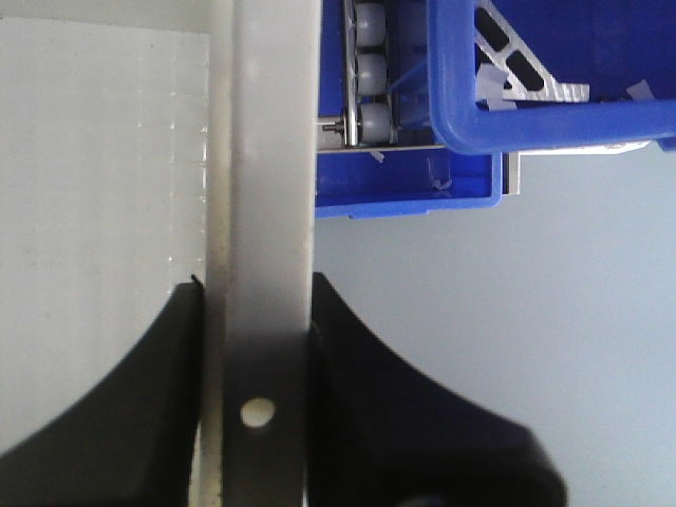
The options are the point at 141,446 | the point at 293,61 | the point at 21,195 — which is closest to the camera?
the point at 141,446

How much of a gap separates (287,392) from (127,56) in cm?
26.2

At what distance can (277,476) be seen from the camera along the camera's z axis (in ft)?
0.30

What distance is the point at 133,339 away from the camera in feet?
1.00

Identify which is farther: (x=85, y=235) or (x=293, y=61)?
(x=85, y=235)

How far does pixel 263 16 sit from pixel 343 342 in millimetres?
55

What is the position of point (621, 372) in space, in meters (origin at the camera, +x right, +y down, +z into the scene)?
(0.587, 0.283, 1.091)

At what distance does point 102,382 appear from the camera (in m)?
0.08

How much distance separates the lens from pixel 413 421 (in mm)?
63

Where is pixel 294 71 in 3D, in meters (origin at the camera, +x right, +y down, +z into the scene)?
(-0.007, -0.027, 0.086)

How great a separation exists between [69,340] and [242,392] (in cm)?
25.0

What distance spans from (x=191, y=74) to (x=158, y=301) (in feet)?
0.44

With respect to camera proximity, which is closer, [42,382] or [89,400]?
[89,400]

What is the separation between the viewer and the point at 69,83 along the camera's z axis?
0.944 ft

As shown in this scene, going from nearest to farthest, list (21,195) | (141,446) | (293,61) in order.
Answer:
(141,446) < (293,61) < (21,195)

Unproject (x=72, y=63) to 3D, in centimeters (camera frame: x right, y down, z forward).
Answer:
(-14.4, -9.4, 28.7)

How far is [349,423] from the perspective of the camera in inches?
2.60

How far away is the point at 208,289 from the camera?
0.327ft

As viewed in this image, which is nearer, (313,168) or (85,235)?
(313,168)

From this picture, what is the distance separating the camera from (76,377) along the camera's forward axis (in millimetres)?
299

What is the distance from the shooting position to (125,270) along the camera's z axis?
301mm

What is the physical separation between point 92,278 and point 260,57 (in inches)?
9.94
